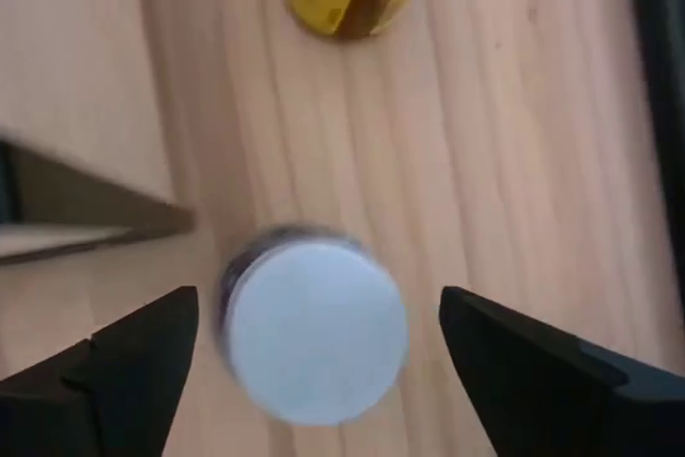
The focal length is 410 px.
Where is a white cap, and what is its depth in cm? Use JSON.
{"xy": [315, 323], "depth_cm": 10.6}
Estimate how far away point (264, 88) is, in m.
0.22
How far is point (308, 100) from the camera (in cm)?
22.6
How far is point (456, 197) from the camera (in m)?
0.23
